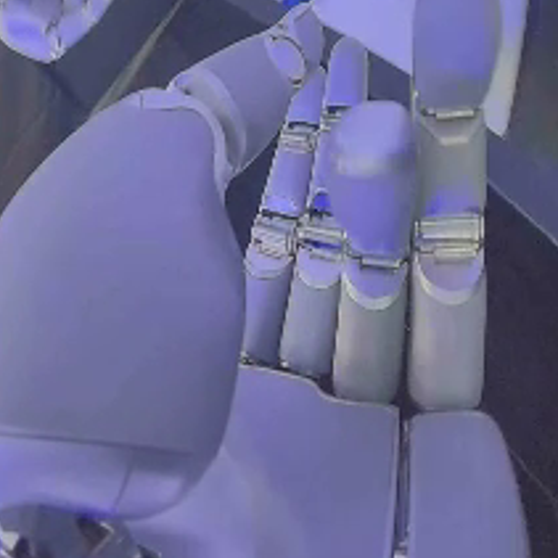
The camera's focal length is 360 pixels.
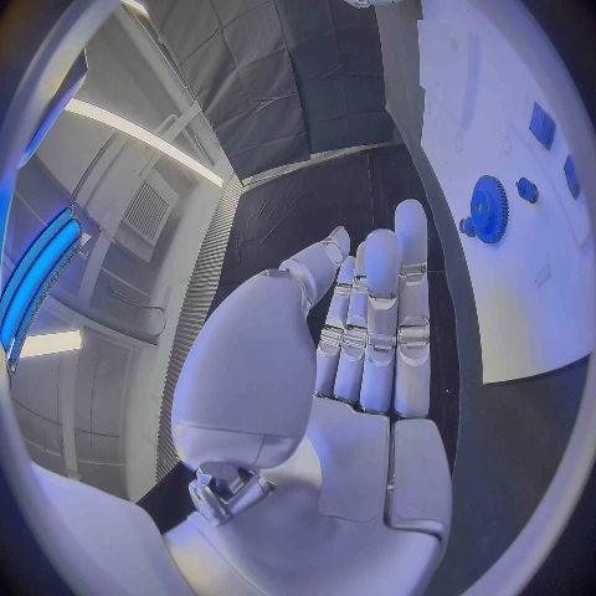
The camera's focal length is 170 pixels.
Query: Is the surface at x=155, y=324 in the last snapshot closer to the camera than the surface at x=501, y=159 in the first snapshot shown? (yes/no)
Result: no
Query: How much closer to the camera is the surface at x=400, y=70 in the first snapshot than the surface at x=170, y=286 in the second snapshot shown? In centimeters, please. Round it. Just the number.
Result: 116
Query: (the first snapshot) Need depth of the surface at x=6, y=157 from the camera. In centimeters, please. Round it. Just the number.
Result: 111
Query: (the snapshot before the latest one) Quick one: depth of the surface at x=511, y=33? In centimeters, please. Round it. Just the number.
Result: 12
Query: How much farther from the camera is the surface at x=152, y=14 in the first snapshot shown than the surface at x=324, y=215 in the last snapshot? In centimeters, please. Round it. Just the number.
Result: 23
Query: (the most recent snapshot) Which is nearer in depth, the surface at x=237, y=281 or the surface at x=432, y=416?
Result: surface at x=432, y=416
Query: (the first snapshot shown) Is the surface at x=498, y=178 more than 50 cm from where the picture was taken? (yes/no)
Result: no
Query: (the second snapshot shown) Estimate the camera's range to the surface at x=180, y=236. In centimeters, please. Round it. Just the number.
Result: 162
